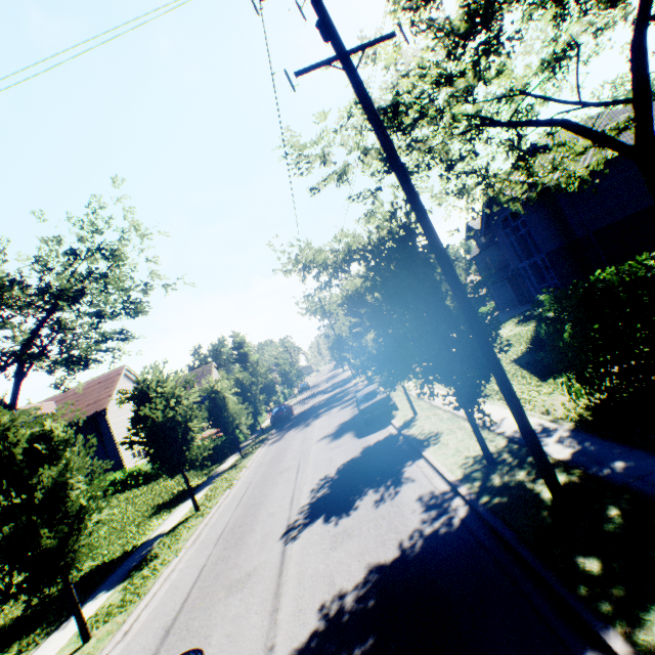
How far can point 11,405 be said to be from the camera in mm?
15305

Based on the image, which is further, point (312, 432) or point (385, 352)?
point (312, 432)

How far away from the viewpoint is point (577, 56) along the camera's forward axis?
7.98 metres

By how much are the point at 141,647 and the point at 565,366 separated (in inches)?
477

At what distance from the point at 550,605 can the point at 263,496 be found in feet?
36.9

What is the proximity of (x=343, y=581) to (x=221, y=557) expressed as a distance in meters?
5.18

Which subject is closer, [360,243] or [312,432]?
[312,432]

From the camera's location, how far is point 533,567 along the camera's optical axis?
4801mm

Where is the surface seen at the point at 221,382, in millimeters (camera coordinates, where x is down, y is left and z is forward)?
(3916, 7576, 23422)

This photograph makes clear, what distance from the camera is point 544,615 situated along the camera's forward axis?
4184 mm

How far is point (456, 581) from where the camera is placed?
5.27 metres

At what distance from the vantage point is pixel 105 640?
7891 mm

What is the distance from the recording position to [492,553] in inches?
217

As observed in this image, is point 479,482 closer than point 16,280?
Yes

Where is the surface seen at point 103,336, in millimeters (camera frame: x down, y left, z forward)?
(468, 12024, 17609)

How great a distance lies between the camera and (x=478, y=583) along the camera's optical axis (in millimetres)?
5059

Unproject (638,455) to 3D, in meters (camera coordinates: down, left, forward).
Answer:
(2.40, -5.79, 6.11)

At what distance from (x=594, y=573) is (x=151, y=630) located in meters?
9.12

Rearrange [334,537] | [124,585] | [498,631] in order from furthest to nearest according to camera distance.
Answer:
[124,585]
[334,537]
[498,631]

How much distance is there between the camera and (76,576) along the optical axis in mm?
13133

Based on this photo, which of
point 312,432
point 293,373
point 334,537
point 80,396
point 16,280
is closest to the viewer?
point 334,537

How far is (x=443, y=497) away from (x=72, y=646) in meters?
10.1

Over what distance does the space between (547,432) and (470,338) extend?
139 inches
